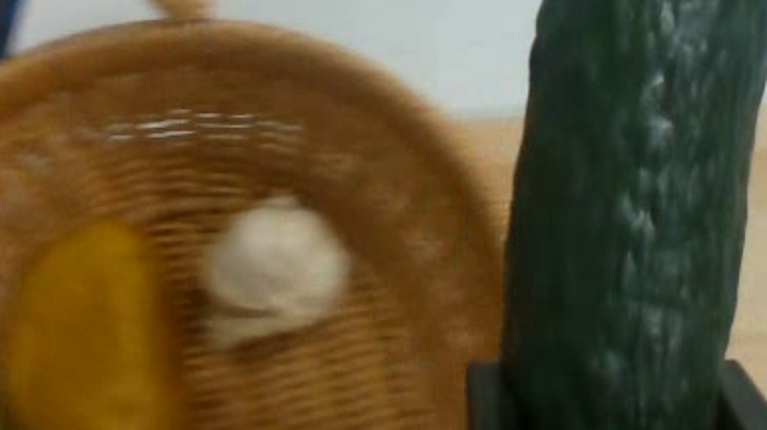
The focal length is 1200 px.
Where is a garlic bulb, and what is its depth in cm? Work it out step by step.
Location: (277, 269)
Edges: (203, 285), (344, 247)
Size in pixels = √((344 − 203)² + (285 − 247)²) = 146 px
Real size ≈ 5.4 cm
Depth = focal length × real size ÷ size in pixels = 1200 × 5.4 ÷ 146 = 44.4 cm
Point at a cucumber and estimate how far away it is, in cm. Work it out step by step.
Location: (658, 8)
Edges: (522, 146), (748, 173)
Size in pixels = √((748 − 522)² + (173 − 146)²) = 228 px
Real size ≈ 3.0 cm
Depth = focal length × real size ÷ size in pixels = 1200 × 3.0 ÷ 228 = 15.8 cm
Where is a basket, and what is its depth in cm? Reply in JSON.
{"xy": [162, 124], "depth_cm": 45.9}
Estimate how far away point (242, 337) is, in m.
0.45
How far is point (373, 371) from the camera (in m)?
0.45
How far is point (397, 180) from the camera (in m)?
0.44
